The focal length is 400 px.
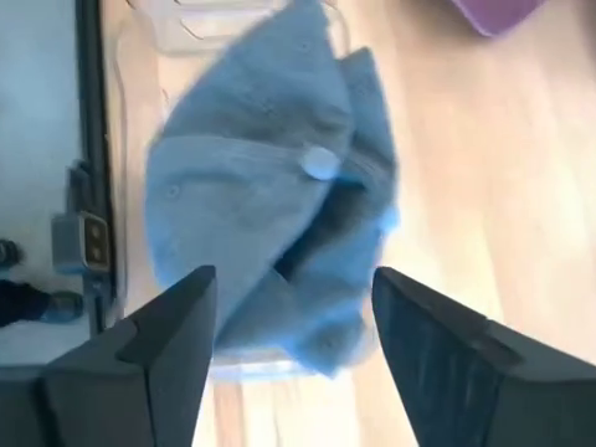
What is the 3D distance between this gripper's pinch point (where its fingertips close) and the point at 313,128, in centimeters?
11.0

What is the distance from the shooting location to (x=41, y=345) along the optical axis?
3.312ft

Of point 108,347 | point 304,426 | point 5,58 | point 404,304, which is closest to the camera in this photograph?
point 108,347

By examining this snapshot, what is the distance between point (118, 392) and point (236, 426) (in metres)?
0.33

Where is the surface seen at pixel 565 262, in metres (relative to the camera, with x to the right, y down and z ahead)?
(0.241, 0.036, 0.383)

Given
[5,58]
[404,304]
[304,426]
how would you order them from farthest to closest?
[5,58] > [304,426] > [404,304]

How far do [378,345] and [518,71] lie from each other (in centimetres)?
30.0

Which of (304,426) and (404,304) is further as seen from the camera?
(304,426)

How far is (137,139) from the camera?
368 millimetres

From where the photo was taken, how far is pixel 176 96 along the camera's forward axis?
1.238ft

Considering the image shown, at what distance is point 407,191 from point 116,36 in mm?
322

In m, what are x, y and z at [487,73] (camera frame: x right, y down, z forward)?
(0.184, -0.147, 0.409)

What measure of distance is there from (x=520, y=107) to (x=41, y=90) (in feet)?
4.08

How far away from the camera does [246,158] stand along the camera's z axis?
0.19 m

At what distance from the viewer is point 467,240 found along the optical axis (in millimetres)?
379

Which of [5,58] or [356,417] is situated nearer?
[356,417]

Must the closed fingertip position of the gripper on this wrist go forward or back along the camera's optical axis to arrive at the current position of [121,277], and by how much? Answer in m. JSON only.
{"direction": "forward", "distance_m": 0.232}

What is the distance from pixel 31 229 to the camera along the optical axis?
105.9 centimetres

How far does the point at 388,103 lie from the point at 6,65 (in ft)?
4.15

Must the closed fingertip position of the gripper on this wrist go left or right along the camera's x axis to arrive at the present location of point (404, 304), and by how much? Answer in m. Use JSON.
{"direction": "right", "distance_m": 0.021}

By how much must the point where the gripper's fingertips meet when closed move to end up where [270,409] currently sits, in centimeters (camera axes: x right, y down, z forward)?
(-2.6, 13.9, 23.1)

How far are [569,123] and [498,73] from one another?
3.22 inches

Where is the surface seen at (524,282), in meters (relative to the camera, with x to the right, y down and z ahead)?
(0.202, 0.053, 0.377)

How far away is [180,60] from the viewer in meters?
0.39

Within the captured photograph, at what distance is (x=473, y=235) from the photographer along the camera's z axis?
38.0cm

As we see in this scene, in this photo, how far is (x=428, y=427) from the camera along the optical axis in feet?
0.26
